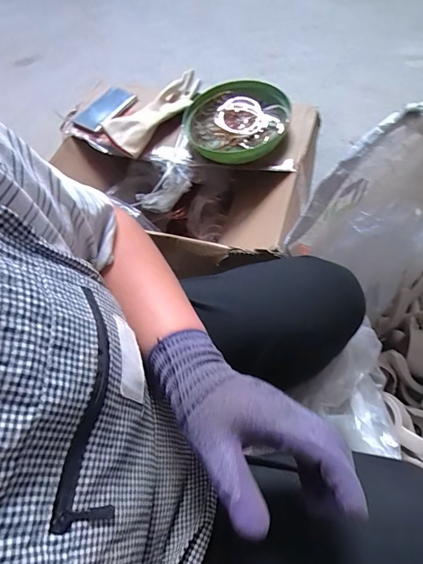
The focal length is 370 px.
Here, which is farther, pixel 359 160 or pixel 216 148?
pixel 216 148

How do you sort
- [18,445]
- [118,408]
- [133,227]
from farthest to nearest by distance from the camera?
[133,227]
[118,408]
[18,445]

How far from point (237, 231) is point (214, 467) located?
0.689 meters

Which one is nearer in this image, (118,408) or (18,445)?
(18,445)

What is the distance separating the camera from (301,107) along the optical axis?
0.837m

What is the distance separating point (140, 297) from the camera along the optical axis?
35.1cm

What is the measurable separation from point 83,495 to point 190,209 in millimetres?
766

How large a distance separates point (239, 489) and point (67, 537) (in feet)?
0.334

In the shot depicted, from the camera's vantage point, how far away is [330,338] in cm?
50.5

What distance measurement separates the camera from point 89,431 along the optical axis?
9.04 inches

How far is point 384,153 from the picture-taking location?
586 mm

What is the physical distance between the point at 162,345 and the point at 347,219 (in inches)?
15.40

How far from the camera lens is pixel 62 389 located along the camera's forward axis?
212mm

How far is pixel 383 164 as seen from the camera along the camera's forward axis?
0.607 m

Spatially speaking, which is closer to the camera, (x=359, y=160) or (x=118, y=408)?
(x=118, y=408)

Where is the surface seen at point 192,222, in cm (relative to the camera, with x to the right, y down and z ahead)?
(-4.7, -15.0, 94.4)

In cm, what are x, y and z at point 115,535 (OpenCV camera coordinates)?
(-6.1, 15.9, 22.9)

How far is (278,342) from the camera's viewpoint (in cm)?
53.3

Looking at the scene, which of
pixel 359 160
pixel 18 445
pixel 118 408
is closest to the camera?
pixel 18 445

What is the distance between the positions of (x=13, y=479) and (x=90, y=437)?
50mm

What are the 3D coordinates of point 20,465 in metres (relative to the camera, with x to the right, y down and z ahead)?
(-0.098, 0.094, 0.190)

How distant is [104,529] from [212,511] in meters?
0.130

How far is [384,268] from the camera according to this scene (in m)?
0.582
